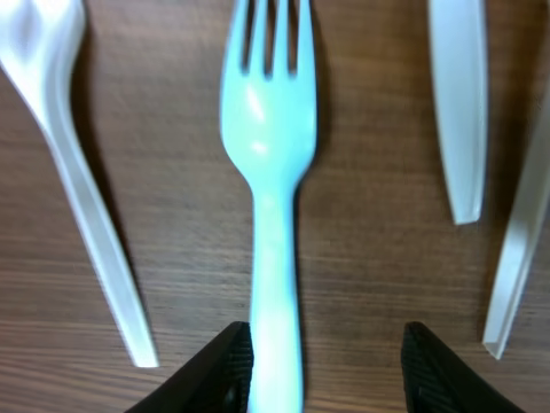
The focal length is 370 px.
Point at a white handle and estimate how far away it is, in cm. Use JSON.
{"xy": [275, 395], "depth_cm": 14.2}
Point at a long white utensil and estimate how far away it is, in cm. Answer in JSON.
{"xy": [461, 69], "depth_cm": 9.6}
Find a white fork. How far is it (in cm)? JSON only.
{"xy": [267, 102], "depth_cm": 10.0}
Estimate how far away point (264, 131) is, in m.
0.102
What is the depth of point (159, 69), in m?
0.104
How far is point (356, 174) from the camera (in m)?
0.114
